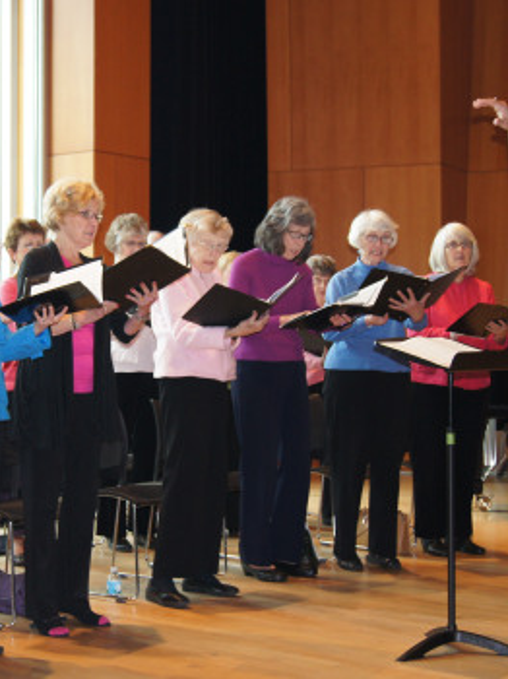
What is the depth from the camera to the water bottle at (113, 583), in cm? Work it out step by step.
Edge pixels: (112, 564), (114, 597)
True size across the view ≈ 14.2 cm
Size in the image = √((114 - 112)² + (597 - 564)²) = 33 px
Focal length ≈ 1180 px
Distance = focal length · true size / size in the image = 1180 · 14.2 / 33 = 507.8 cm
